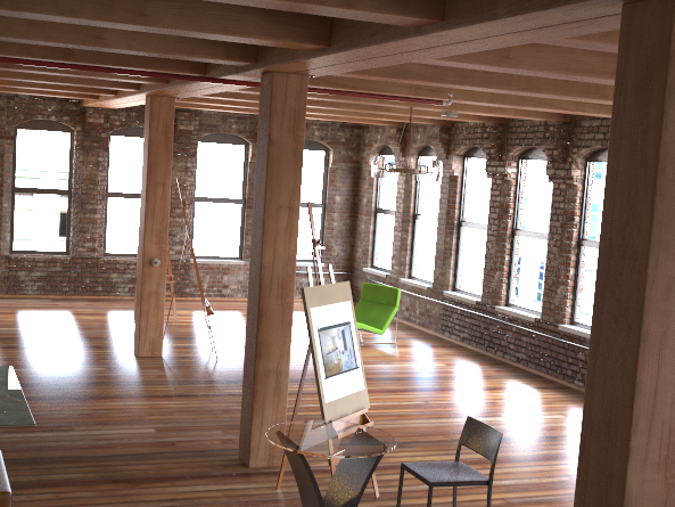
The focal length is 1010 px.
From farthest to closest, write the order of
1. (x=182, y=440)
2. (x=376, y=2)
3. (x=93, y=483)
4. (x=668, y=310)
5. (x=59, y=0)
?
(x=182, y=440), (x=93, y=483), (x=59, y=0), (x=376, y=2), (x=668, y=310)

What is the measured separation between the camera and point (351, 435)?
220 inches

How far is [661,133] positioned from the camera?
3.63 meters

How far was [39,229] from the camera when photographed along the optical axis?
637 inches

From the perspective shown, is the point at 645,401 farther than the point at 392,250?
No

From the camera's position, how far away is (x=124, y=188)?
16.7 meters

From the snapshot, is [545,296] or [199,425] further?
[545,296]

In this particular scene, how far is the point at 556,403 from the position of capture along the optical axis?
11.0m

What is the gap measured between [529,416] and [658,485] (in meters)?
6.63

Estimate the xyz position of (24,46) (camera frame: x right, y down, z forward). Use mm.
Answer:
(-2581, -1707, 8318)

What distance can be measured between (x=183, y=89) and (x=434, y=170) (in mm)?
2880

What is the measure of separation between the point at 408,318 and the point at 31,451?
8.87m

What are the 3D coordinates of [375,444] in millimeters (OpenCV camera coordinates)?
(203, 1037, 5449)

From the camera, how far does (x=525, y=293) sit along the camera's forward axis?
13.3 metres

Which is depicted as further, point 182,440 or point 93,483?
point 182,440

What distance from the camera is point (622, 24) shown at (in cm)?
384

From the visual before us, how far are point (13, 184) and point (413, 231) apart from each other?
6.43 m

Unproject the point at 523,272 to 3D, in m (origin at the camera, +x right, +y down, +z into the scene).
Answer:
(2.45, 0.26, 13.34)

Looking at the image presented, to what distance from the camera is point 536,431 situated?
31.9ft

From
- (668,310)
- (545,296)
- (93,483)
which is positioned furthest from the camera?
(545,296)

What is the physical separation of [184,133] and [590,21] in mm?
12959

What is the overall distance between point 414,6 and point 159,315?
782 centimetres

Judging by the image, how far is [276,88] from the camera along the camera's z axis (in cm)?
765
